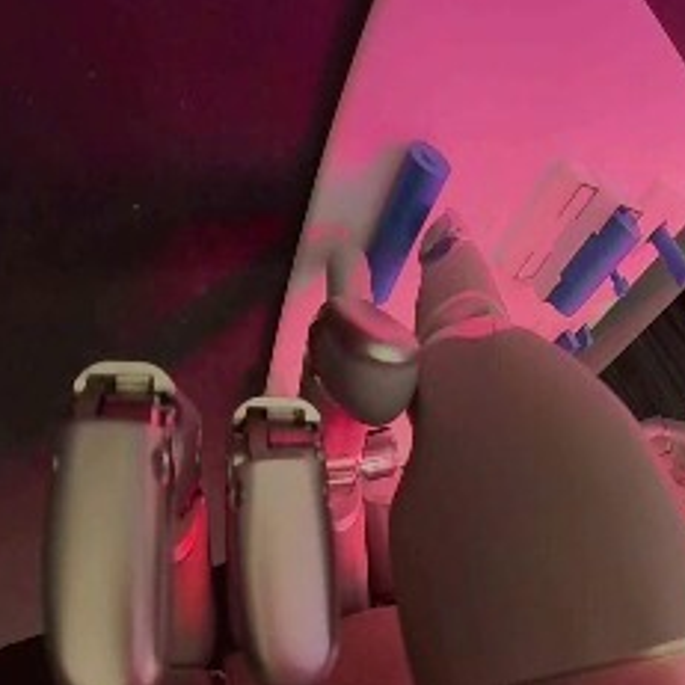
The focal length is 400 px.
Input: Depth-wise, which is further back, point (173,176) or point (185,348)?
Output: Point (185,348)
Input: How far is point (345,90) from where the picture was taken (mm)?
Output: 100 millimeters
Input: Could you work out the distance between point (72,271) and point (366,45) (mm)?
Output: 95 millimeters
Input: Estimate how far point (185,348) lies from point (173,176) in the physical scene. Answer in mm.
Output: 60 millimeters
Input: Is the separation between point (72,271) and the camera under 50 millimeters?
Output: No
